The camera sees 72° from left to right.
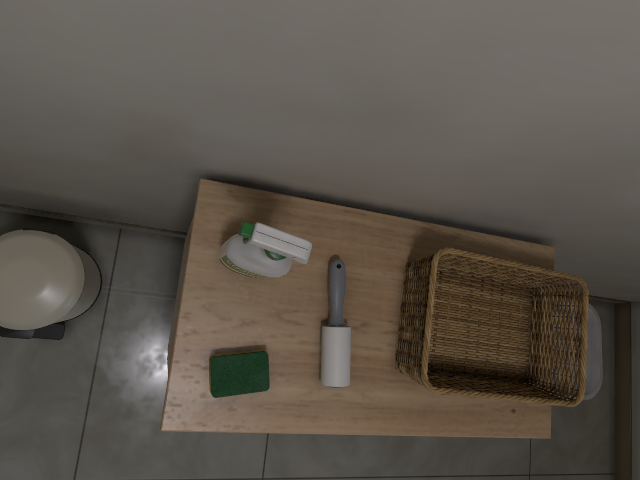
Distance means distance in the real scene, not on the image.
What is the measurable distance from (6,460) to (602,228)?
5.604ft

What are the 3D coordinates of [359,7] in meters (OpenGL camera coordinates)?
(0.029, 0.169, -0.320)

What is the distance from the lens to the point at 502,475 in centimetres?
189.3

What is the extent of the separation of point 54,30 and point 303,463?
1.597 m

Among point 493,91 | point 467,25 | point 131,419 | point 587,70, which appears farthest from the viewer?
point 131,419

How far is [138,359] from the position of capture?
1.480 m

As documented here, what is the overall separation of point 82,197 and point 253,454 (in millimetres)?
1045

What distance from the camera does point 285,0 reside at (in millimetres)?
321

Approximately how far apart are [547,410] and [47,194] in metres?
1.287

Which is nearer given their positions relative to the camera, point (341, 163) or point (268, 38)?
point (268, 38)

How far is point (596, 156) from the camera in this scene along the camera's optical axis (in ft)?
1.740

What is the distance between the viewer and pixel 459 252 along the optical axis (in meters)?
0.772

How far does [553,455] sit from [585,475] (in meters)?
0.212

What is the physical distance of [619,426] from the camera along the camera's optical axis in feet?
6.921

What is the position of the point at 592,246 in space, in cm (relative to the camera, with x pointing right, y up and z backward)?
(63.4, -1.5, -102.6)

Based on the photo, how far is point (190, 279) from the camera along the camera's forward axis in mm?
741

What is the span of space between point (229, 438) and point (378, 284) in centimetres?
101.5

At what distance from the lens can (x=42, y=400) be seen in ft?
4.515

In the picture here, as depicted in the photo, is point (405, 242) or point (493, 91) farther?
point (405, 242)

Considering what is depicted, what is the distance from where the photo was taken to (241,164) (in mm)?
708

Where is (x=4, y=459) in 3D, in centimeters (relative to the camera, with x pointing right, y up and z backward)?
(-94.8, -66.0, -132.7)

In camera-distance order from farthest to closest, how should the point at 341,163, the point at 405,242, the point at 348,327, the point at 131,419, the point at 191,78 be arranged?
the point at 131,419 > the point at 405,242 > the point at 348,327 > the point at 341,163 > the point at 191,78

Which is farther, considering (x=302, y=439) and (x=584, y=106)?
(x=302, y=439)
